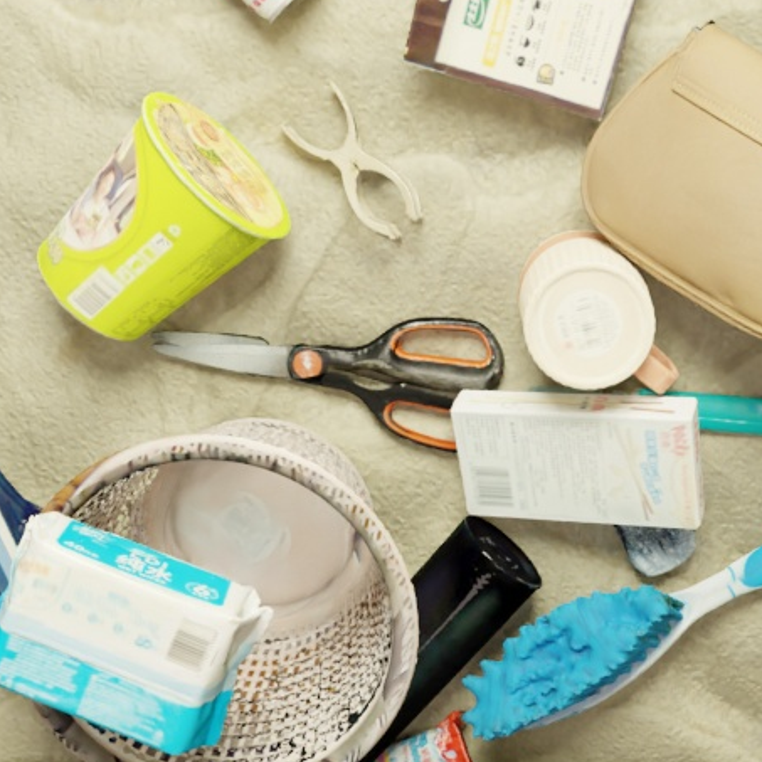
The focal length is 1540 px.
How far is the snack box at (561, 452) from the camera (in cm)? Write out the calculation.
Edges: (456, 455), (699, 464)
True size ≈ 15.5 cm
Size in the image = √((699 - 456)² + (464 - 455)²) = 243 px
Distance = focal length × true size / size in the image = 1540 × 15.5 / 243 = 98.2 cm
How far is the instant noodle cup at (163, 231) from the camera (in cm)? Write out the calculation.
Edges: (47, 287), (244, 147)
True size ≈ 14.6 cm
Size in the image = √((244 - 47)² + (287 - 147)²) = 242 px
Distance = focal length × true size / size in the image = 1540 × 14.6 / 242 = 92.9 cm
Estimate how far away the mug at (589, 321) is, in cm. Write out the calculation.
Edges: (589, 230), (589, 391)
True size ≈ 10.0 cm
Size in the image = 391 - 230 = 161 px
Distance = focal length × true size / size in the image = 1540 × 10.0 / 161 = 95.7 cm
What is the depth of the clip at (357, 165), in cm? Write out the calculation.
Edges: (288, 125), (390, 240)
True size ≈ 9.6 cm
Size in the image = √((390 - 288)² + (240 - 125)²) = 154 px
Distance = focal length × true size / size in the image = 1540 × 9.6 / 154 = 96.0 cm
